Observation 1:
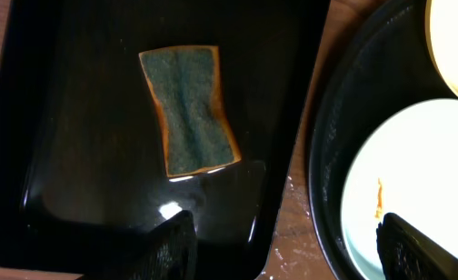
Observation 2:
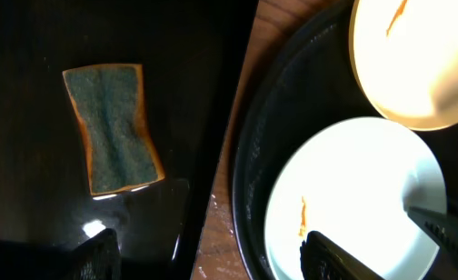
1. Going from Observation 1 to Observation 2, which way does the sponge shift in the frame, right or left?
left
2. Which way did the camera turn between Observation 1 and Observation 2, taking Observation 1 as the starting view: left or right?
right
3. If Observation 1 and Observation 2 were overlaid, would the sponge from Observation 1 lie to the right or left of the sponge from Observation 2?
right
